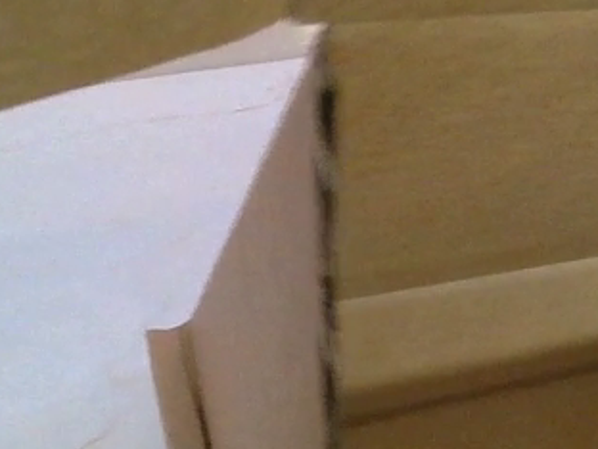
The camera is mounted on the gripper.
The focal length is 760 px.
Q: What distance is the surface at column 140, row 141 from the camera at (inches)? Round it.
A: 16in
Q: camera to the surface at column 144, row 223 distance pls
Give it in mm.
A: 344mm
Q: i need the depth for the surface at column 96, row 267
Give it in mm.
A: 315mm
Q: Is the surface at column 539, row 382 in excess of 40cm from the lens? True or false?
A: false
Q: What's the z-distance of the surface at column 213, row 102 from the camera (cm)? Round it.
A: 46cm
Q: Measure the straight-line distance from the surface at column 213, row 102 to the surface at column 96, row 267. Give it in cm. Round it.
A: 17cm
